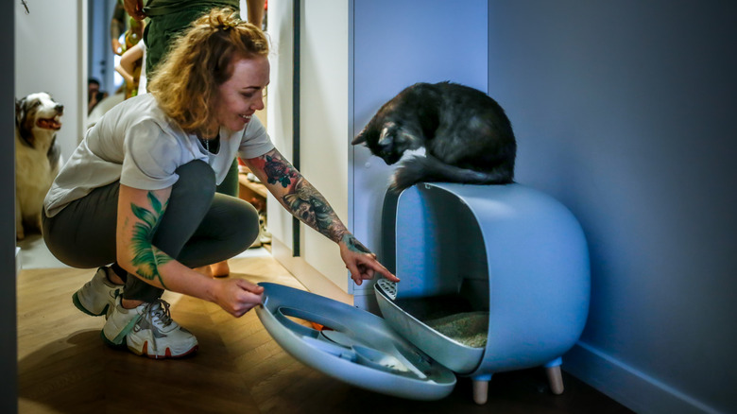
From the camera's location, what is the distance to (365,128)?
145 cm

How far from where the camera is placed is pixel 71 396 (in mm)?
1099

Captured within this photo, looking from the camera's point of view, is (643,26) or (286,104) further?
(286,104)

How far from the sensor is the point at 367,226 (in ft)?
5.08

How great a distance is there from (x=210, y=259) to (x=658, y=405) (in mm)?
1064

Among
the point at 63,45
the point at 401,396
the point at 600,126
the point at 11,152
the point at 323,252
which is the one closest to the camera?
the point at 11,152

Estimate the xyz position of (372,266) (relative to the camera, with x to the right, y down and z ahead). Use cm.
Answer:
(1, 12, 119)

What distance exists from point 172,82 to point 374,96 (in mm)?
578

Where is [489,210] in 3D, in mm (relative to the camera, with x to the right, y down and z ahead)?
(230, 6, 1073)

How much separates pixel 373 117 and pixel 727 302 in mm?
847

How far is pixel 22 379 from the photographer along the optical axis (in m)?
1.18

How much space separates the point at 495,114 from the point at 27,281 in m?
1.71

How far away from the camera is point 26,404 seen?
3.48 feet

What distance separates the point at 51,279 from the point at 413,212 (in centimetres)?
140

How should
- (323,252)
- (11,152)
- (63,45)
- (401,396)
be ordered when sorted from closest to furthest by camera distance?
(11,152)
(401,396)
(323,252)
(63,45)

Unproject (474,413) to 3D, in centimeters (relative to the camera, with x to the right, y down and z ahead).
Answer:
(20, 39, 108)

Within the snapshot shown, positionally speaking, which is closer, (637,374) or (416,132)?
(637,374)

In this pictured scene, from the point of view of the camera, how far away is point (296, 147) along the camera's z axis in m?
1.97

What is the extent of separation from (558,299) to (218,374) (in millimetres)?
731

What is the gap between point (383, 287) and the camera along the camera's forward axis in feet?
4.72

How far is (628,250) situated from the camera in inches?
45.1

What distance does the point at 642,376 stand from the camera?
1112 mm

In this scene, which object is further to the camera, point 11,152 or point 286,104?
point 286,104
